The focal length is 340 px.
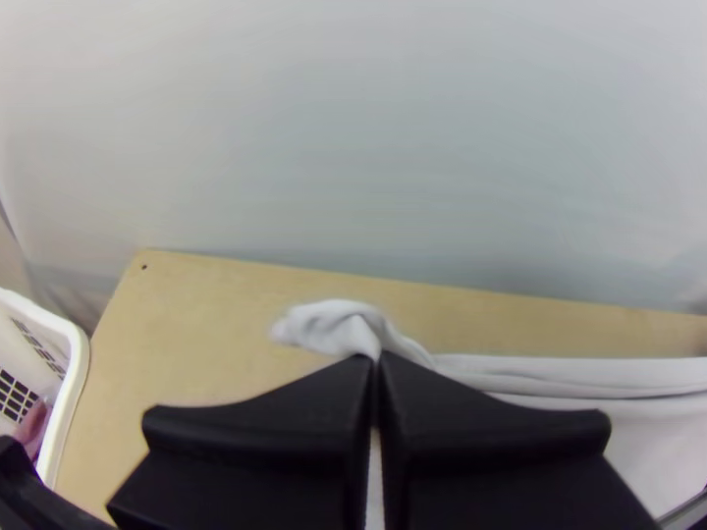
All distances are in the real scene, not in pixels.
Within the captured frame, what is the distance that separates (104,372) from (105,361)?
0.037 feet

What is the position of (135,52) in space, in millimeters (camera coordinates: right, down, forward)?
(-170, -163, 181)

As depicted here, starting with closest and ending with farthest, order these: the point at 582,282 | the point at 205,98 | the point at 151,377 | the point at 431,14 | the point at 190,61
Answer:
the point at 431,14
the point at 190,61
the point at 205,98
the point at 151,377
the point at 582,282

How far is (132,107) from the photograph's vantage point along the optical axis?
0.711 feet

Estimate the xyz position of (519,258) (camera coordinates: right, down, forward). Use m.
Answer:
(0.167, -0.007, 0.312)

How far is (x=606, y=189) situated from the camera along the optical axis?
0.240 meters

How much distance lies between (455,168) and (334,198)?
0.103 meters

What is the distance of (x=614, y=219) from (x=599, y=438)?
325 mm

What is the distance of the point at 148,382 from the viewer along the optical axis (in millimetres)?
243

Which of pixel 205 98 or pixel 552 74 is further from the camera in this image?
pixel 205 98

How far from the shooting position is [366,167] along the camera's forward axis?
0.257 metres

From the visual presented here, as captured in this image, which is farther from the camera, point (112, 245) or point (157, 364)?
point (112, 245)

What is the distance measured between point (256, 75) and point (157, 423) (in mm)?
230

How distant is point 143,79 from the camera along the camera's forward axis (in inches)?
7.87

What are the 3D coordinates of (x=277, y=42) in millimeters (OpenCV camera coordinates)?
(-52, -147, 185)

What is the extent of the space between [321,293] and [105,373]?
0.227 m

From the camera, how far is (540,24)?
15.4 cm

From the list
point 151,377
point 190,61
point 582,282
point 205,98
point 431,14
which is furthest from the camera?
point 582,282

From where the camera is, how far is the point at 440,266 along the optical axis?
1.081 feet

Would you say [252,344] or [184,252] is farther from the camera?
[184,252]

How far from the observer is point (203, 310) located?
11.58 inches

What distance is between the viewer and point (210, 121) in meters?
0.231

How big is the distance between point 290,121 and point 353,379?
209 mm
